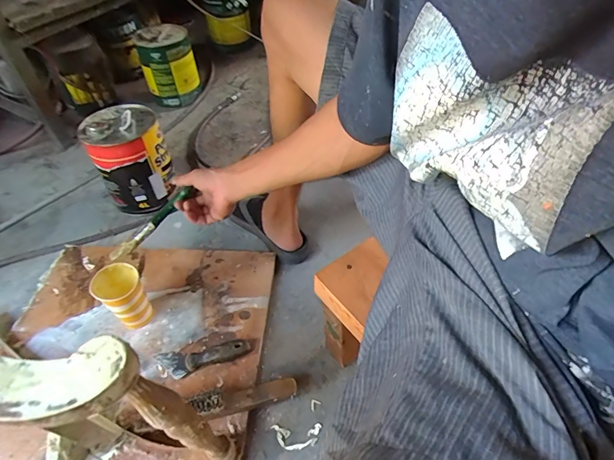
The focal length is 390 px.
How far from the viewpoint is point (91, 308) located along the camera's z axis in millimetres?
770

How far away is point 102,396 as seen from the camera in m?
0.285

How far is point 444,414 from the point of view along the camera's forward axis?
0.786ft

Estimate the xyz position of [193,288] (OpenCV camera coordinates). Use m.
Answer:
(-0.229, 0.117, 0.794)

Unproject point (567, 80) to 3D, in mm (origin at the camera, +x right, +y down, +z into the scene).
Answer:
(130, -75, 197)

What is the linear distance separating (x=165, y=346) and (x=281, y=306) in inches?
8.80

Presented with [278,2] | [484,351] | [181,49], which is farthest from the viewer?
[181,49]

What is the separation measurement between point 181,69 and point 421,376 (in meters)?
1.252

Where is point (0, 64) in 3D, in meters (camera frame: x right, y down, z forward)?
(-0.896, -0.482, 1.151)

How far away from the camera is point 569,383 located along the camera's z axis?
256mm

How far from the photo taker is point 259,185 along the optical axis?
0.545 metres

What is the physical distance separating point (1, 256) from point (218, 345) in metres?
0.596

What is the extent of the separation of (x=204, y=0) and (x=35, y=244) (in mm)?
1062

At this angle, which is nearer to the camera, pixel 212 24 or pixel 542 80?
pixel 542 80

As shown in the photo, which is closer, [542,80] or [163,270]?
[542,80]

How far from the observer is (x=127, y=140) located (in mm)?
838

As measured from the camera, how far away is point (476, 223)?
1.028 ft

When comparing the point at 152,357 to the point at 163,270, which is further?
the point at 163,270

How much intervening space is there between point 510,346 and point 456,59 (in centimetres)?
18.7

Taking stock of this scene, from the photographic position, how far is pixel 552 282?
263 millimetres

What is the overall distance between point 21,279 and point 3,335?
12.5cm

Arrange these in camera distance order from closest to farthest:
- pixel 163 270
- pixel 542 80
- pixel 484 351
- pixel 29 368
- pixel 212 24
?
pixel 542 80 → pixel 484 351 → pixel 29 368 → pixel 163 270 → pixel 212 24

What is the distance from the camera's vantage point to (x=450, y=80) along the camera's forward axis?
9.21 inches
